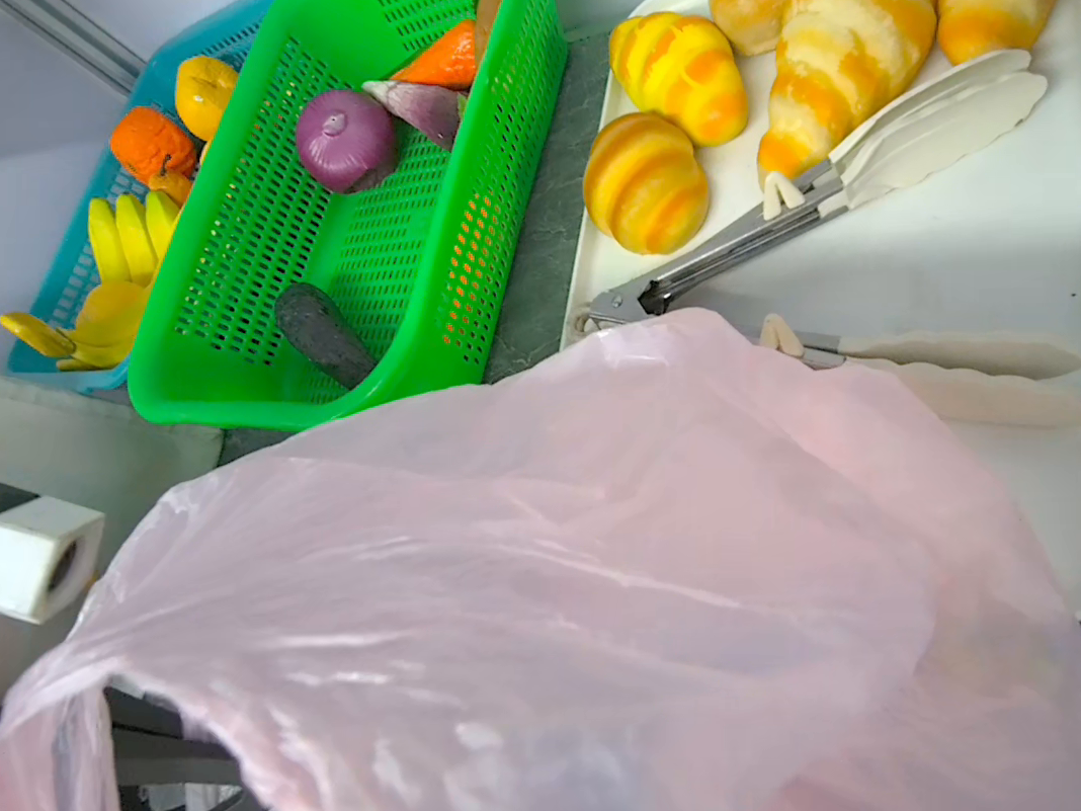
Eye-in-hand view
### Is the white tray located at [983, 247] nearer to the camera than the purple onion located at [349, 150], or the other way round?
The white tray.

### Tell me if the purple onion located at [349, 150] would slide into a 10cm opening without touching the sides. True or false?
True.

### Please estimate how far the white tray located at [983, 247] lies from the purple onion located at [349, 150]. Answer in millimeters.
Approx. 446mm.

